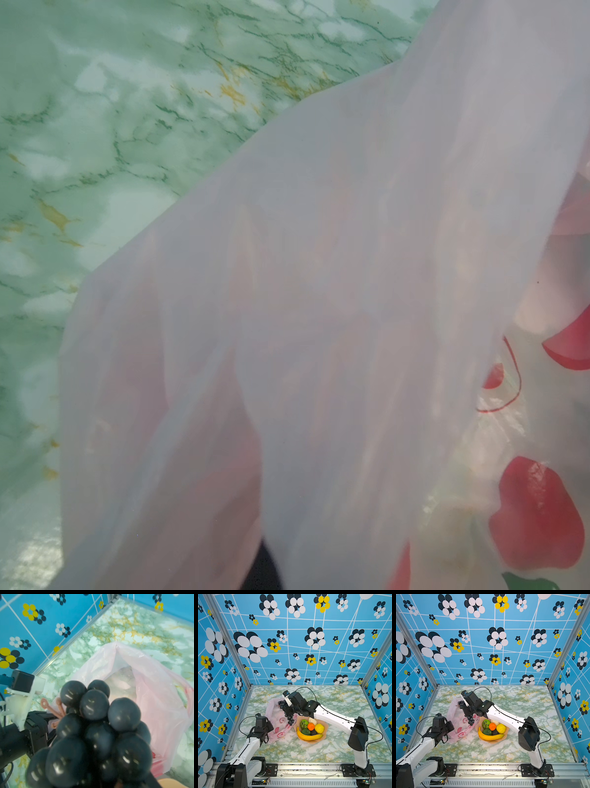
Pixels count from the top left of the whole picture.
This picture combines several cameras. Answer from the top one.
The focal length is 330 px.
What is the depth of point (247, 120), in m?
0.165
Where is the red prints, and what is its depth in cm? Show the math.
Position in the image: (538, 516)
Endpoints: (499, 506), (584, 530)
Apparent span = √((584 - 499)² + (530 - 506)²) = 88 px
Real span ≈ 4.9 cm
Distance from the camera = focal length × real span / apparent span = 330 × 4.9 / 88 = 18.4 cm
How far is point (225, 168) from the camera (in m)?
0.150
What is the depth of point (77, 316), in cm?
12.5
